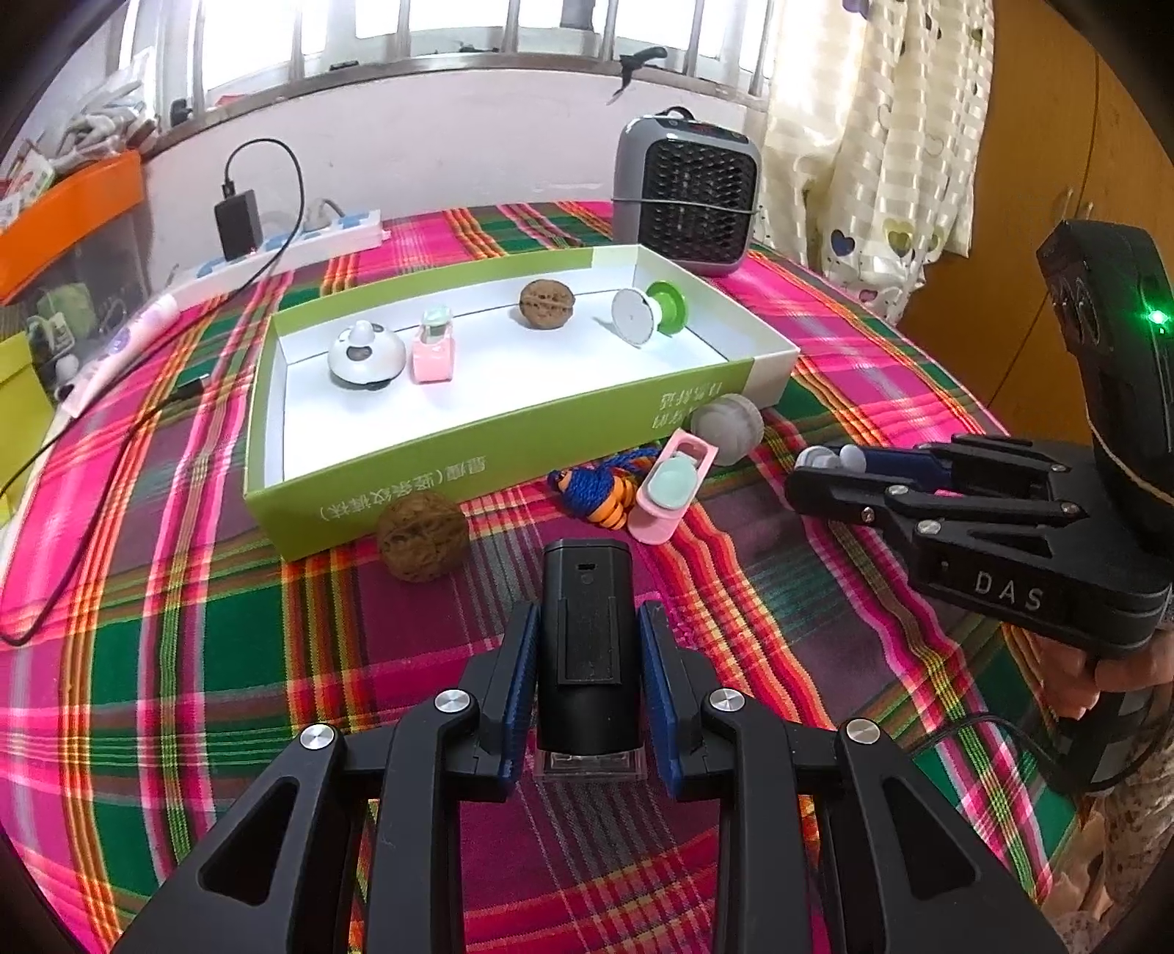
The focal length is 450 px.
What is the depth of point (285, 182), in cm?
36.6
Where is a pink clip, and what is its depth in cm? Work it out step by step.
Position in the image: (658, 511)
Edge pixels: (648, 477), (691, 502)
Span in pixels = sqrt((691 - 648)^2 + (502 - 477)^2) = 50 px
True span: about 1.6 cm
Distance from the camera = focal length * true span / span in pixels = 450 * 1.6 / 50 = 14.4 cm
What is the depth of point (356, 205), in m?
0.437
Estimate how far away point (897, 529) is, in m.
0.109
